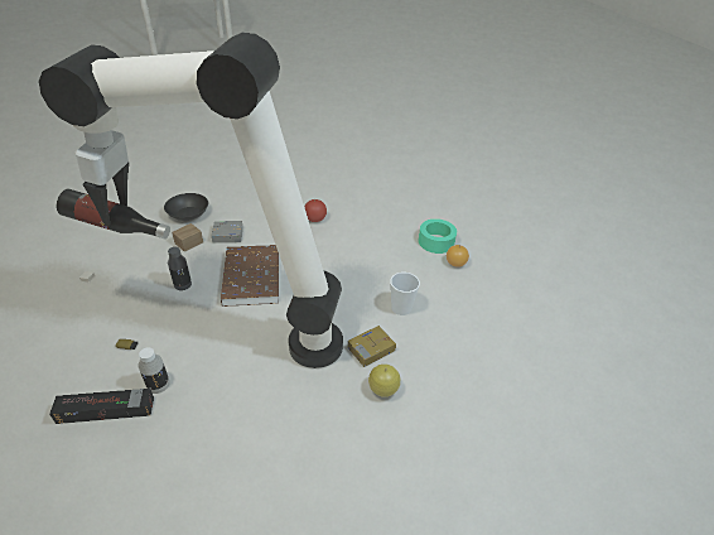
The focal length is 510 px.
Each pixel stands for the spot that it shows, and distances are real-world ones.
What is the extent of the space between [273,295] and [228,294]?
0.12 meters

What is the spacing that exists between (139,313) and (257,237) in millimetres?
417

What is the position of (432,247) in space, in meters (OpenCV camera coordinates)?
(0.224, -0.058, 1.519)

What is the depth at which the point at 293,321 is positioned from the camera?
1.11 metres

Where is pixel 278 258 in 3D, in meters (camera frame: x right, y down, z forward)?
(-0.231, -0.027, 1.484)

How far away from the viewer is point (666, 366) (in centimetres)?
123.3

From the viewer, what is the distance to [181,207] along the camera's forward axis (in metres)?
1.65

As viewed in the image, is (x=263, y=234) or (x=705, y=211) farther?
(x=705, y=211)

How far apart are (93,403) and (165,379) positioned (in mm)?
147

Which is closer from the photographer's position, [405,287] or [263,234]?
[405,287]

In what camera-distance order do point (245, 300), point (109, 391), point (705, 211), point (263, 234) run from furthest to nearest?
point (705, 211), point (263, 234), point (245, 300), point (109, 391)

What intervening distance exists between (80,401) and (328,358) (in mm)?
532

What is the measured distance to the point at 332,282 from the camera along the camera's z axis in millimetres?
1128

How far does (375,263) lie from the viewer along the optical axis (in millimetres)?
1484

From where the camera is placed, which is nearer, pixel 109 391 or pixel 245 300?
pixel 109 391

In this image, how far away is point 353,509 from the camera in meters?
0.95

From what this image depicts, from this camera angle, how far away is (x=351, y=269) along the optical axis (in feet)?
4.79

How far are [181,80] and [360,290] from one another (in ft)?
2.45

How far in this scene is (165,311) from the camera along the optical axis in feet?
4.30

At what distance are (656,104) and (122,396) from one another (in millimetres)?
2587

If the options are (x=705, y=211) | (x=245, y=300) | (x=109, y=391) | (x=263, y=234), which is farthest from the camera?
(x=705, y=211)

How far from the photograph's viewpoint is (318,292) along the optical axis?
107.4cm

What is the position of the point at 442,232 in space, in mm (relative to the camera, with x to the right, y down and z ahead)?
(266, -108, 1586)
